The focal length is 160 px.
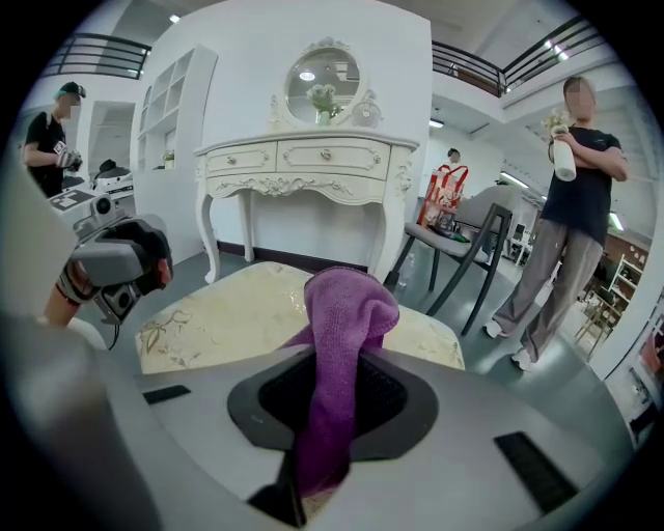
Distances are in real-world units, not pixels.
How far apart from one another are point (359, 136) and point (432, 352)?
1.838 feet

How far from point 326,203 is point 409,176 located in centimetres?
60.0

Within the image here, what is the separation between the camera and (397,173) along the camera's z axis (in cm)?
44.7

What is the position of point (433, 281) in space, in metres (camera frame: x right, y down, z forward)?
(0.717, 0.110, 1.022)

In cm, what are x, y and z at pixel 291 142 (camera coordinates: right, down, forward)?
(-15.5, -44.6, 46.6)

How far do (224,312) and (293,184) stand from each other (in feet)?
1.71

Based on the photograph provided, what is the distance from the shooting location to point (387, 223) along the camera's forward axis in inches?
20.18

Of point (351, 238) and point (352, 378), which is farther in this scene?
point (351, 238)

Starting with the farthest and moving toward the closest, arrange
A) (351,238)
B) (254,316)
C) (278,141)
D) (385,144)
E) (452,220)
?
(351,238) → (452,220) → (278,141) → (385,144) → (254,316)

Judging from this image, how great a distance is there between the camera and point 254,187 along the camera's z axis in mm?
553

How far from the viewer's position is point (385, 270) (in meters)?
0.59

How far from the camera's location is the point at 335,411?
0.08 metres

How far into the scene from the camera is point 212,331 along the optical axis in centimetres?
12.3

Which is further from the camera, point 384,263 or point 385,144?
point 384,263

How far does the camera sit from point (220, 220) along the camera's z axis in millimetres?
1171

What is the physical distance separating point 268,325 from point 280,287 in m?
0.06

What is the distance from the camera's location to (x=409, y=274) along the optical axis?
1.05m

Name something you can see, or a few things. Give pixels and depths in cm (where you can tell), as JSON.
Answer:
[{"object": "oval mirror", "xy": [322, 78]}, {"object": "white carved dressing table", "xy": [311, 171], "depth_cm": 49.1}, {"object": "dark-framed chair", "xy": [468, 248], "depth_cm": 48.6}]
